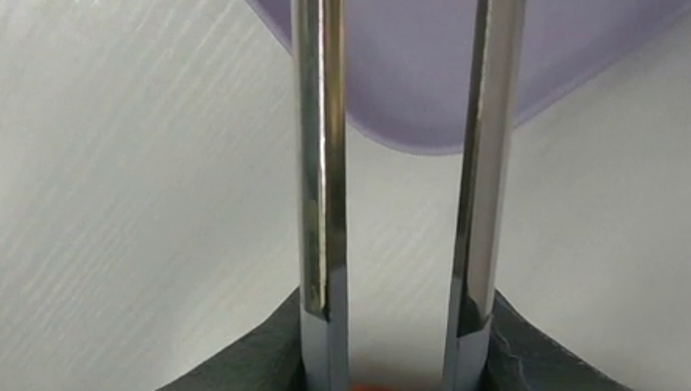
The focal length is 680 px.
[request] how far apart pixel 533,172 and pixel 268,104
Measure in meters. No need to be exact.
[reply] 0.08 meters
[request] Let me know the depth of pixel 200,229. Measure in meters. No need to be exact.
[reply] 0.23 meters
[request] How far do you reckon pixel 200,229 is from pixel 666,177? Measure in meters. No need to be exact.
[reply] 0.15 meters
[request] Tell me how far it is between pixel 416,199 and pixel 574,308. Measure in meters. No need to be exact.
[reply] 0.07 meters
